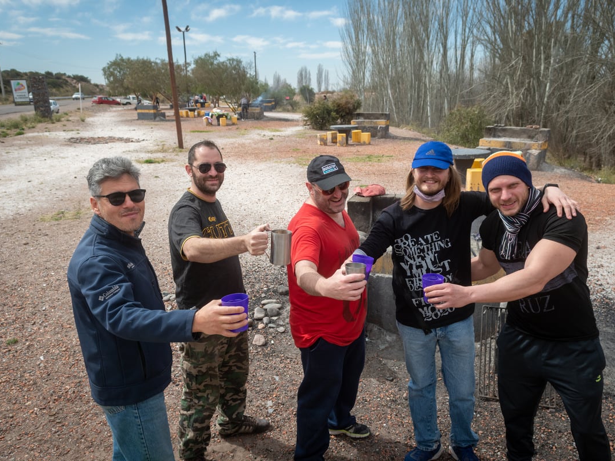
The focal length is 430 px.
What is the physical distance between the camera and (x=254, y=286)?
5310mm

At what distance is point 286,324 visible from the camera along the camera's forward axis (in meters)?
4.50

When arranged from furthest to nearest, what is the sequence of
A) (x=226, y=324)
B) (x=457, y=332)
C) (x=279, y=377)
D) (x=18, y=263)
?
1. (x=18, y=263)
2. (x=279, y=377)
3. (x=457, y=332)
4. (x=226, y=324)

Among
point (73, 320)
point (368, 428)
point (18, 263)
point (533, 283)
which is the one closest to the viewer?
point (533, 283)

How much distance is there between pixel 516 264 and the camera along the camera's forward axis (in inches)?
85.7

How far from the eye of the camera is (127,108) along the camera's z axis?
5112 centimetres

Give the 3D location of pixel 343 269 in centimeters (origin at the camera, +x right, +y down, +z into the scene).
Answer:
(18, 19, 205)

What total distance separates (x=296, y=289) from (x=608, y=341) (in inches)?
131

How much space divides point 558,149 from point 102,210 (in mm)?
18321

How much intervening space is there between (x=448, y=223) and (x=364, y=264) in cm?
66

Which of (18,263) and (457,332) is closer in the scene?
(457,332)

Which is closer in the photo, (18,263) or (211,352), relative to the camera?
(211,352)

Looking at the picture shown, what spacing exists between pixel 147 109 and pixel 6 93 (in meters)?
48.0

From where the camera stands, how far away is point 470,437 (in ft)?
8.43

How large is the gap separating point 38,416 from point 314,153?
1398 centimetres

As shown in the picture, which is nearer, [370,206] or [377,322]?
[377,322]

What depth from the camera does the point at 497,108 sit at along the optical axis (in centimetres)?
1905

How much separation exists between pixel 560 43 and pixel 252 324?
19492 millimetres

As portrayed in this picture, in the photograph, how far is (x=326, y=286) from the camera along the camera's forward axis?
1969mm

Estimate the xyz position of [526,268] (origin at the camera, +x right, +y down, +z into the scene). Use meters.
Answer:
(1.00, 0.17, 1.93)

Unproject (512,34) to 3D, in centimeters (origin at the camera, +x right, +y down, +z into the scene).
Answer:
(946, -902, 1949)

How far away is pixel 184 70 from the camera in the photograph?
4688cm

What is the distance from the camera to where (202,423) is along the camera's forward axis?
265 cm
